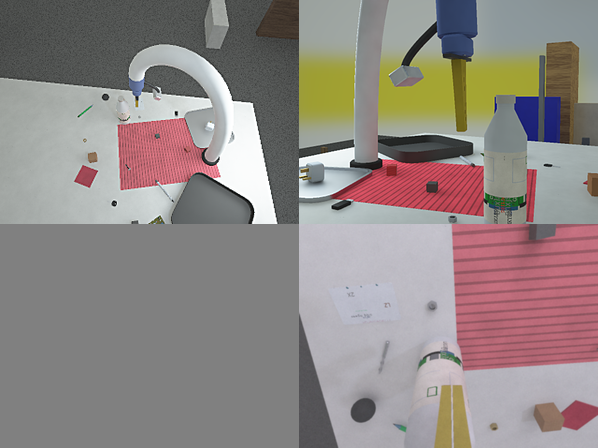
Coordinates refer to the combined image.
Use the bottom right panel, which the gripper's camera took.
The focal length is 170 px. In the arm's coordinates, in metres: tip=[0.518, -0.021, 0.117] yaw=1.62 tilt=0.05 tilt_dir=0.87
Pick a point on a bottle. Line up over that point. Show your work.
Bottle: at (427, 390)
Spot straight below the gripper: (446, 311)
Gap right in the image ~ -0.023 m
Gap up in the image ~ -0.043 m
Image right, in the arm's axes = (cos(yaw), sin(yaw)) = (cos(1.62), sin(1.62)) = (-0.049, 0.999)
Image up, in the arm's axes = (-sin(yaw), cos(yaw)) = (-0.999, -0.049)
Move = gap right * image right + gap up * image up = -0.023 * (-0.049, 0.999) + (-0.043) * (-0.999, -0.049) = (0.044, -0.021) m
Goal = tip + move = (0.518, -0.021) + (0.044, -0.021) = (0.562, -0.042) m
Length of the move = sqrt(0.044**2 + (-0.021)**2) = 0.049 m
Lined up before moving (within 0.02 m)? 0.049 >= 0.02, so no
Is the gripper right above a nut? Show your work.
Nut: at (432, 309)
Spot straight below the gripper: (446, 311)
Gap right in the image ~ -0.021 m
Gap up in the image ~ 0.006 m
Image right, in the arm's axes = (cos(yaw), sin(yaw)) = (cos(1.62), sin(1.62)) = (-0.049, 0.999)
Image up, in the arm's axes = (-sin(yaw), cos(yaw)) = (-0.999, -0.049)
Move = gap right * image right + gap up * image up = -0.021 * (-0.049, 0.999) + 0.006 * (-0.999, -0.049) = (-0.005, -0.021) m
Goal = tip + move = (0.518, -0.021) + (-0.005, -0.021) = (0.513, -0.042) m
Length of the move = sqrt((-0.005)**2 + (-0.021)**2) = 0.022 m
Lined up (within 0.02 m)? 0.022 >= 0.02, so no
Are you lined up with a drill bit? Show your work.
Drill bit: at (384, 355)
Spot straight below the gripper: (446, 311)
Gap right in the image ~ -0.105 m
Gap up in the image ~ -0.071 m
Image right, in the arm's axes = (cos(yaw), sin(yaw)) = (cos(1.62), sin(1.62)) = (-0.049, 0.999)
Image up, in the arm's axes = (-sin(yaw), cos(yaw)) = (-0.999, -0.049)
Move = gap right * image right + gap up * image up = -0.105 * (-0.049, 0.999) + (-0.071) * (-0.999, -0.049) = (0.076, -0.101) m
Goal = tip + move = (0.518, -0.021) + (0.076, -0.101) = (0.594, -0.122) m
Length of the move = sqrt(0.076**2 + (-0.101)**2) = 0.126 m
Lined up (within 0.02 m)? 0.126 >= 0.02, so no
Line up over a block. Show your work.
Block: at (541, 231)
Spot straight below the gripper: (446, 311)
Gap right in the image ~ 0.104 m
Gap up in the image ~ 0.097 m
Image right, in the arm's axes = (cos(yaw), sin(yaw)) = (cos(1.62), sin(1.62)) = (-0.049, 0.999)
Image up, in the arm's axes = (-sin(yaw), cos(yaw)) = (-0.999, -0.049)
Move = gap right * image right + gap up * image up = 0.104 * (-0.049, 0.999) + 0.097 * (-0.999, -0.049) = (-0.102, 0.099) m
Goal = tip + move = (0.518, -0.021) + (-0.102, 0.099) = (0.416, 0.078) m
Length of the move = sqrt((-0.102)**2 + 0.099**2) = 0.142 m
Lined up before moving (within 0.02 m)? 0.142 >= 0.02, so no
